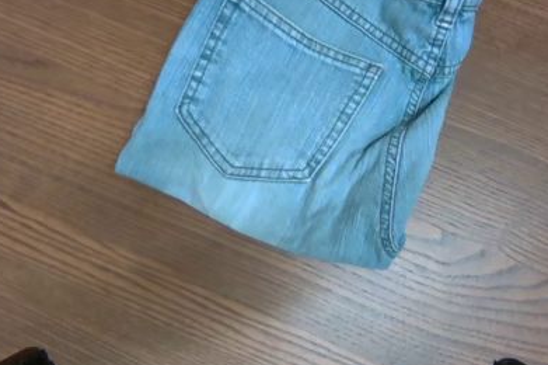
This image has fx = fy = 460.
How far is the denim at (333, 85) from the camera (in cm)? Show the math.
True size ≈ 20.9 cm
Edge pixels: (181, 33), (442, 123)
Size in the image = √((442 − 181)² + (123 − 33)²) = 276 px
Depth = focal length × true size / size in the image = 460 × 20.9 / 276 = 34.8 cm
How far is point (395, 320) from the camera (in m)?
0.38
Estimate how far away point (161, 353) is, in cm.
37.3
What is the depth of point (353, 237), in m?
0.34
